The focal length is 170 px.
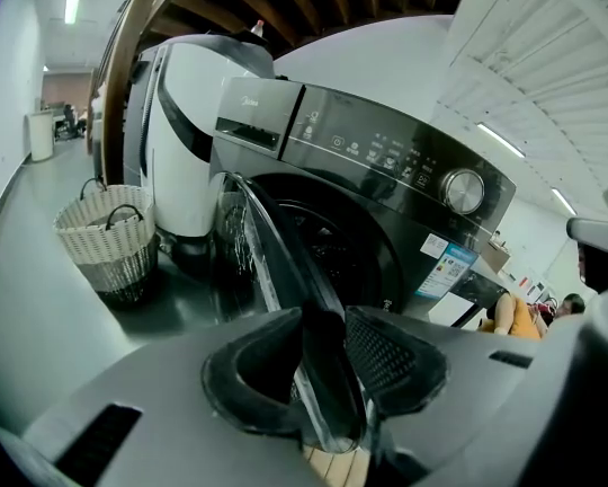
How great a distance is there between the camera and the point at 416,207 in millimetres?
214

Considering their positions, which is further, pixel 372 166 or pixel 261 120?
pixel 261 120

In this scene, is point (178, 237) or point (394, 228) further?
point (178, 237)

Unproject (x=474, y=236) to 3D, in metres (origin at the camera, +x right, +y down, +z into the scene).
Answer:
(0.272, -0.005, 0.196)

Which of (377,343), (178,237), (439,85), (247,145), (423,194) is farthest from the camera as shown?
(178,237)

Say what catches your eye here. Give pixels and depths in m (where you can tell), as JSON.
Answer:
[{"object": "wicker basket", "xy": [105, 240]}, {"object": "washing machine", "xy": [411, 191], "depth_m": 0.207}]

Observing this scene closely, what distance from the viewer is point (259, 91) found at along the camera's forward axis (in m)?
0.232

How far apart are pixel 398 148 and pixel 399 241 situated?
0.143 meters

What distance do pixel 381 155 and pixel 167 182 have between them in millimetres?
744

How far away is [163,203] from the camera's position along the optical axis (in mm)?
601

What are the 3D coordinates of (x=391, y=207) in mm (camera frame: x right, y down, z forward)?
(130, -52, 229)

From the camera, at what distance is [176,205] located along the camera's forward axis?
60.7 centimetres

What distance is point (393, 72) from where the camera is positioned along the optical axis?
1.307ft

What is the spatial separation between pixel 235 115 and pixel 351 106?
0.742ft

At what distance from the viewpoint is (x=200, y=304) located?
0.715 metres

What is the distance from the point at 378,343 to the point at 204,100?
0.746 meters

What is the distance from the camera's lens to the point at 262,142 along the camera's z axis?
268 millimetres

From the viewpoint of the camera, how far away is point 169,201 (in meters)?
0.595
